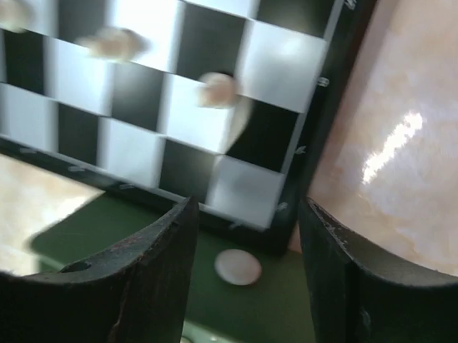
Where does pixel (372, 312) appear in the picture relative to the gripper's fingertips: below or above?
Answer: below
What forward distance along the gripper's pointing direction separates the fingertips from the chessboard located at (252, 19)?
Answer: around 0.05m
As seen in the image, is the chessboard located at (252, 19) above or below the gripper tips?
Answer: above
